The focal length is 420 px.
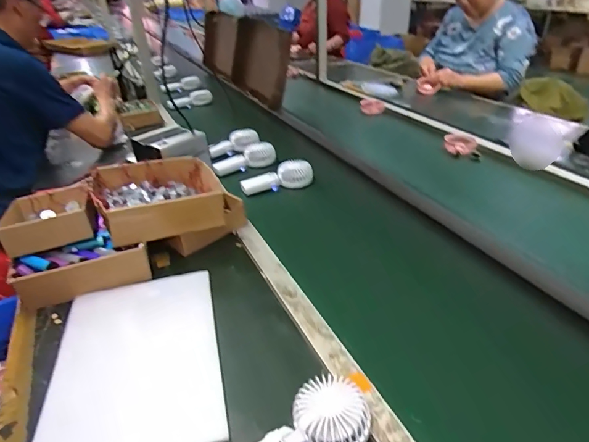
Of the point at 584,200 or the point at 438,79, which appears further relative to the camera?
the point at 438,79

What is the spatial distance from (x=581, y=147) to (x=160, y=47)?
2069mm

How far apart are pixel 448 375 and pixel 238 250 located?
41.7 cm

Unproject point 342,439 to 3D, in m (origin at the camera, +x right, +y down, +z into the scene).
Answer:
(0.052, 0.237, 0.451)

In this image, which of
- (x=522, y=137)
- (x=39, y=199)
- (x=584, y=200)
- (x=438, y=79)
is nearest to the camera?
(x=39, y=199)

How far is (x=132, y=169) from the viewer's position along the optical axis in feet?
2.739

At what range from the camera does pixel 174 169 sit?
88.0 centimetres

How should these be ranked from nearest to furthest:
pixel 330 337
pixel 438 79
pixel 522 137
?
pixel 330 337, pixel 522 137, pixel 438 79

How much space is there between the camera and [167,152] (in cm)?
90.1

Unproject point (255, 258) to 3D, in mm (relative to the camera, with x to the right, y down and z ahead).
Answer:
(-74, 70, 777)

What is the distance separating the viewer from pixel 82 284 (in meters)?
0.685

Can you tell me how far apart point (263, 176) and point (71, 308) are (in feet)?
1.707

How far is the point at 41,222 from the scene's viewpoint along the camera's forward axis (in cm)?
66.8

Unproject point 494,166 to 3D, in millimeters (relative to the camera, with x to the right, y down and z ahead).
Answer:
(524, -141, 1079)

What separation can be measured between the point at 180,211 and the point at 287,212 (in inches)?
12.33

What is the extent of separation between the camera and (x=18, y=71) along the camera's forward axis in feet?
3.342

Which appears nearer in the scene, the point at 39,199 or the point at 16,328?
the point at 16,328

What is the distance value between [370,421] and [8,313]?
96.0 centimetres

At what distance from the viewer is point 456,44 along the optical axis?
1.756 meters

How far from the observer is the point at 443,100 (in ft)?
5.533

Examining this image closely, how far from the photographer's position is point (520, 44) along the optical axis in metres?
1.575

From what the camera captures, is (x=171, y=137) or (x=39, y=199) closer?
(x=39, y=199)

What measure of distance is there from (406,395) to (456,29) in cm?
161.2
